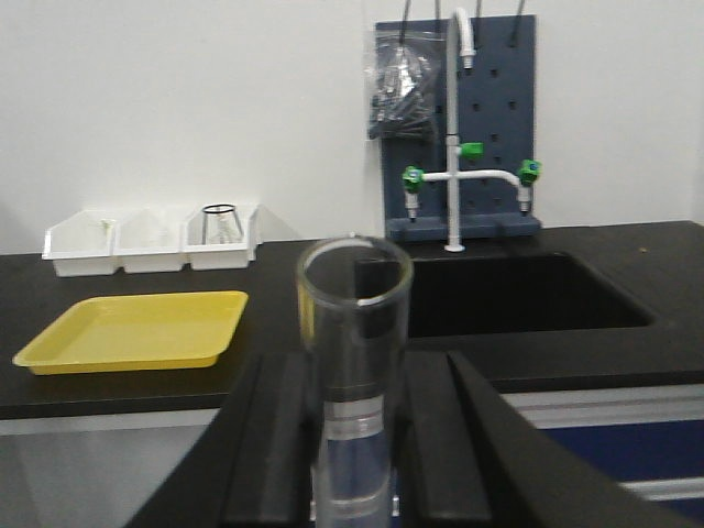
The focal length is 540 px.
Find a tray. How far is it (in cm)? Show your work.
Location: (160, 330)
Edges: (36, 337), (234, 328)
Span in pixels = √((234 − 36)² + (337 − 328)²) = 198 px
Actual span ≈ 33.0 cm
Depth = focal length × actual span / span in pixels = 540 × 33.0 / 198 = 90.0 cm
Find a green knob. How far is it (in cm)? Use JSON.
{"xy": [411, 176], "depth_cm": 109.9}
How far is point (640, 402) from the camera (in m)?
0.832
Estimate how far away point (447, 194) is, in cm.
143.9
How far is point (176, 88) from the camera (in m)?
1.361
